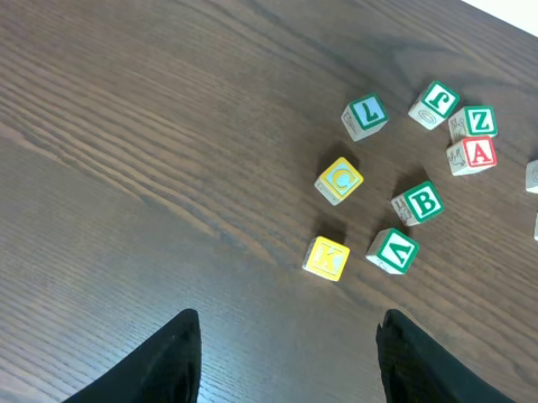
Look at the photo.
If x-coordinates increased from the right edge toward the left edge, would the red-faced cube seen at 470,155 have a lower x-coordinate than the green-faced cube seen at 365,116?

Yes.

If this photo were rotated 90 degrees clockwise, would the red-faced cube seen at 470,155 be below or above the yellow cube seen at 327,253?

Below.

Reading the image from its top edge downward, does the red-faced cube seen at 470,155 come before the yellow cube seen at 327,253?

Yes.

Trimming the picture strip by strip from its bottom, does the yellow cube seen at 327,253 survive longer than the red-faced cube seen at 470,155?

No.

